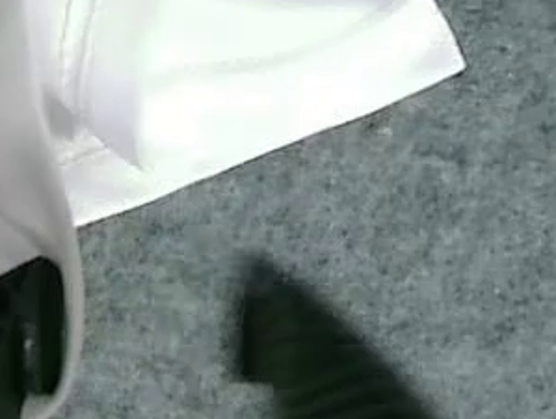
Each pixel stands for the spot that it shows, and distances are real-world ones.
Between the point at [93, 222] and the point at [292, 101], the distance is 5 centimeters.
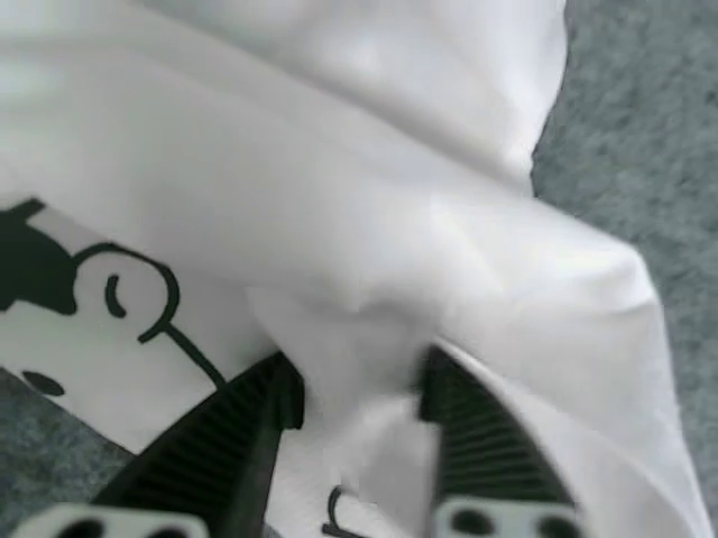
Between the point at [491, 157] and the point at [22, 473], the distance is 15 centimeters.
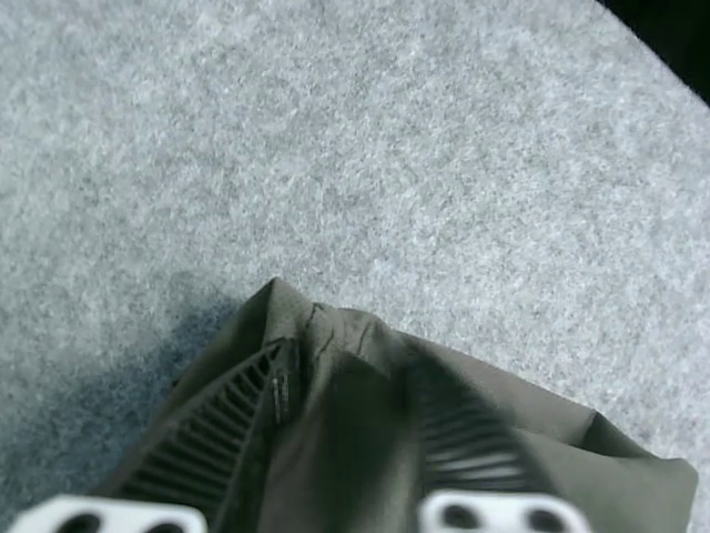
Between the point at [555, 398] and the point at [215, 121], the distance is 15 centimeters.
